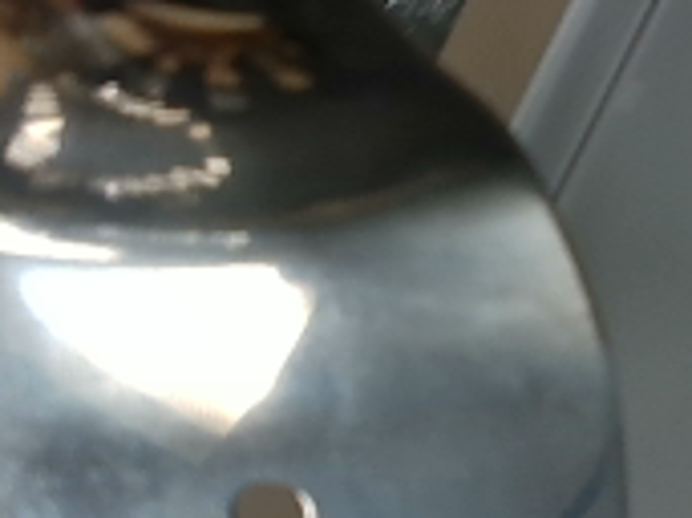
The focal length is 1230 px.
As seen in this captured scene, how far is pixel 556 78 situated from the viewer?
0.515ft

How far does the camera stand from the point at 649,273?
0.164m

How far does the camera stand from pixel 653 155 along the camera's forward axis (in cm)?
16.0

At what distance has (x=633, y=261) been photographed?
0.535 ft

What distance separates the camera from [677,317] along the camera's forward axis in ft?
0.544
